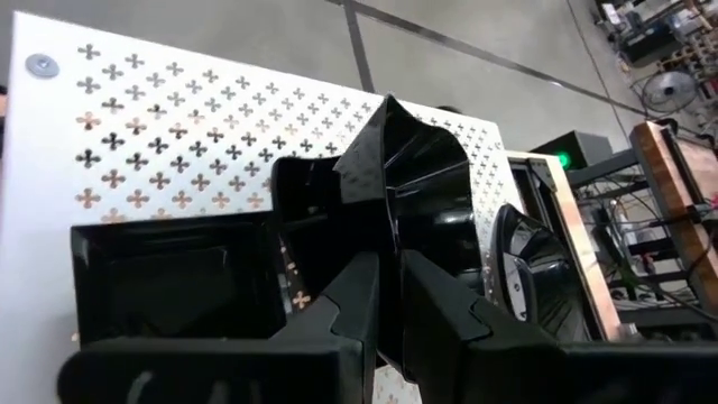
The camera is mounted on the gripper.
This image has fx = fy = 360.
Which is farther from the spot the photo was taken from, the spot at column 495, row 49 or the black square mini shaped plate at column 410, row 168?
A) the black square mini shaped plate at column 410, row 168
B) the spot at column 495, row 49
B
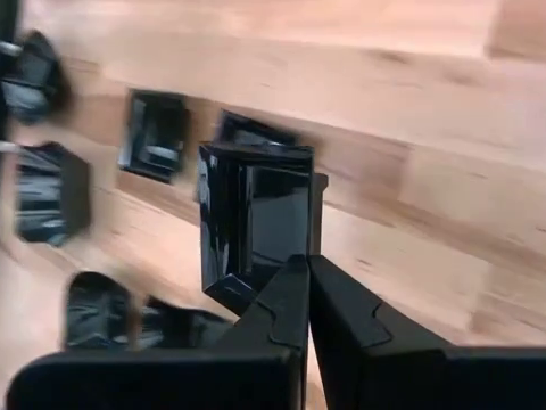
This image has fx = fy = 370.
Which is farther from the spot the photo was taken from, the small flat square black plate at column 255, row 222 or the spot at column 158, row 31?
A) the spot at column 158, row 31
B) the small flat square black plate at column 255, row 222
A
